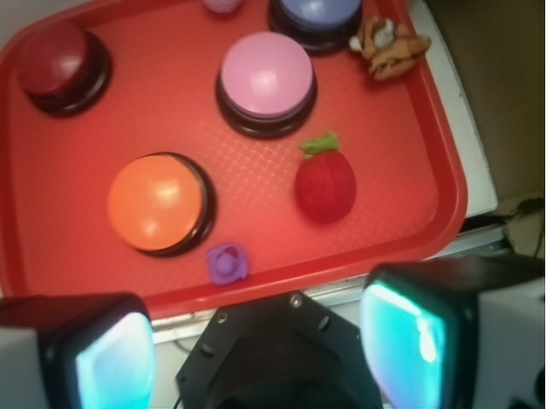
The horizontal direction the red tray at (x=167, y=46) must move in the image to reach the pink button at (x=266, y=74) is right.
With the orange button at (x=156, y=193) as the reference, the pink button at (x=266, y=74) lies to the right in the picture.
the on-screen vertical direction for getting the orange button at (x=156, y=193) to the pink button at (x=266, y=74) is up
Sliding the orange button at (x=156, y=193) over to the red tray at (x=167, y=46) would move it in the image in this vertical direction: up.
